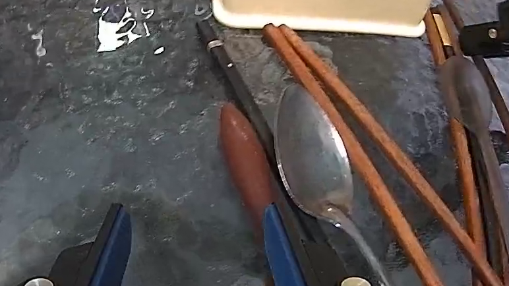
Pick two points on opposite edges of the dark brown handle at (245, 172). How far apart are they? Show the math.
Actual size: about 1.6 cm
Edge pixels: (231, 178), (268, 163)
Size in pixels = sqrt((268 - 231)^2 + (178 - 163)^2) = 40 px
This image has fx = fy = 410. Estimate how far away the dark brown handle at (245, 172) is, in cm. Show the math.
Depth = focal length * actual size / size in pixels = 410 * 1.6 / 40 = 16.4 cm
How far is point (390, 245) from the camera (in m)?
0.14
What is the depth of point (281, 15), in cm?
21.9
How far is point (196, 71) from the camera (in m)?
0.20
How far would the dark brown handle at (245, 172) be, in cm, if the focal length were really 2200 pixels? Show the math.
Depth = focal length * actual size / size in pixels = 2200 * 1.6 / 40 = 88.0 cm
